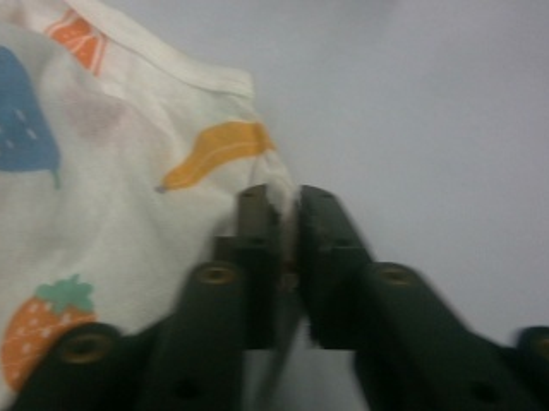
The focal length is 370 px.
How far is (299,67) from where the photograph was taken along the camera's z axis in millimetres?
146

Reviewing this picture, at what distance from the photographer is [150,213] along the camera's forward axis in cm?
10.0

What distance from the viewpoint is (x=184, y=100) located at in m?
0.121

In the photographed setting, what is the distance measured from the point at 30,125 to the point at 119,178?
3.7 centimetres

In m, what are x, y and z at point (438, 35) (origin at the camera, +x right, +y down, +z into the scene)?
(0.068, -0.071, 0.160)

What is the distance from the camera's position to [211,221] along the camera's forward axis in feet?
0.324

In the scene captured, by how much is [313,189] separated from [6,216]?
8.6cm

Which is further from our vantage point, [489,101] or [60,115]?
[489,101]

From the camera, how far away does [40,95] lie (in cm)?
11.8

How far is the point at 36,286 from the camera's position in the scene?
0.093 meters

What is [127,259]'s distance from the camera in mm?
95

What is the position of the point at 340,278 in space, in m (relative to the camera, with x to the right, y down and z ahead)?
(0.013, 0.014, 0.075)

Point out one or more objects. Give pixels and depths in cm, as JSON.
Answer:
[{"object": "leg hem", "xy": [275, 194], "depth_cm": 10.2}]

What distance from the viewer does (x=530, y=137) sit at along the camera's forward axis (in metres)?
0.139

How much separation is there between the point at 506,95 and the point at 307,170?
0.088 metres

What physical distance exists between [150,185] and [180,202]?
1.1 cm

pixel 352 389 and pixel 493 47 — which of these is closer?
pixel 352 389

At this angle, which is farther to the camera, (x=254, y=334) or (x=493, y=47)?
(x=493, y=47)
